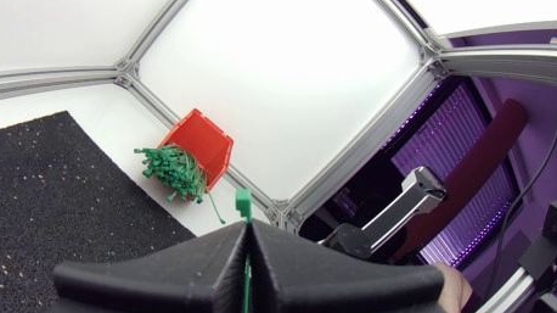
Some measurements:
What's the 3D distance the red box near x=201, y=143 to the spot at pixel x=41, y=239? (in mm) Around 525 mm
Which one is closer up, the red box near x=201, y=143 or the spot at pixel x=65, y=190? The spot at pixel x=65, y=190
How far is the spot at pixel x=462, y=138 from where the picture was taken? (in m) Around 2.518 m
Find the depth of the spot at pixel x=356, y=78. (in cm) Around 80.6 cm
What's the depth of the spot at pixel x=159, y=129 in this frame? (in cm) Around 74.9 cm
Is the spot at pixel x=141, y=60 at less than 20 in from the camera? No
